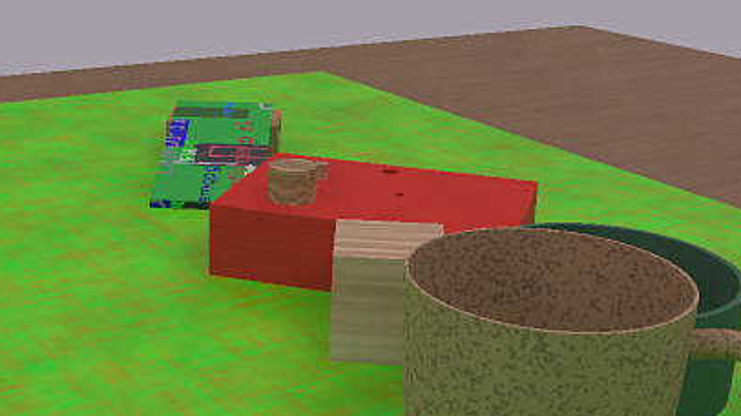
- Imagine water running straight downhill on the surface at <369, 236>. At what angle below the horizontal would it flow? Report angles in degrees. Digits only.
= 0
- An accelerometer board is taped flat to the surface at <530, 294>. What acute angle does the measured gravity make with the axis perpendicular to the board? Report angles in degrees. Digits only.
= 87
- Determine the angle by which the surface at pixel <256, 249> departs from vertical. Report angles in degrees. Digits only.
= 0
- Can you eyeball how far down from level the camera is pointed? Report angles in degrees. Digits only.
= 18
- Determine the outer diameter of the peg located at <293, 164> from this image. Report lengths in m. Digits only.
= 0.025
